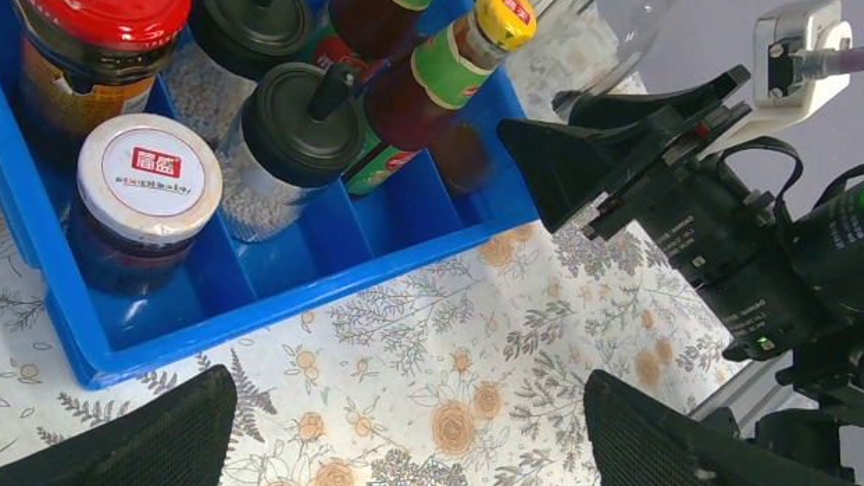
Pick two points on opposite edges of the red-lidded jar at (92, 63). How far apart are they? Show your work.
True span ≈ 6.2 cm
Endpoints: (22, 63), (165, 63)
Span in the image = 165 - 22 = 143 px
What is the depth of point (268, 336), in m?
0.388
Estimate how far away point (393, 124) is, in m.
0.357
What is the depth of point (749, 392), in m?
0.707
